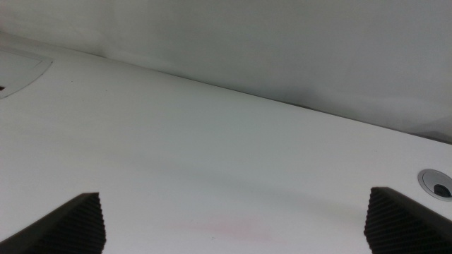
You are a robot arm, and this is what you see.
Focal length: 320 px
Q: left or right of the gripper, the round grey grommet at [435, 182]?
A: It's right for the round grey grommet at [435, 182].
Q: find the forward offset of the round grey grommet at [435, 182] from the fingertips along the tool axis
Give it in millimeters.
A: I'd say 295 millimeters.
